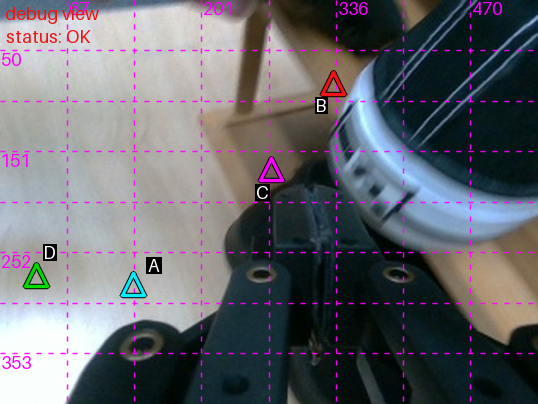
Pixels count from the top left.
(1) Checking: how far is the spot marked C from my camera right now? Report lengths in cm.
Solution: Around 35.3 centimeters.
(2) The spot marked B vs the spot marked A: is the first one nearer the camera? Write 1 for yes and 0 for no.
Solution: 1
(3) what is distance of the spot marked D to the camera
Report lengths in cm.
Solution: Around 27.2 centimeters.
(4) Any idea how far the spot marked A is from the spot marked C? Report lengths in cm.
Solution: Around 15.9 centimeters.
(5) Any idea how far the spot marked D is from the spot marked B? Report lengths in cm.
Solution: Around 25.6 centimeters.
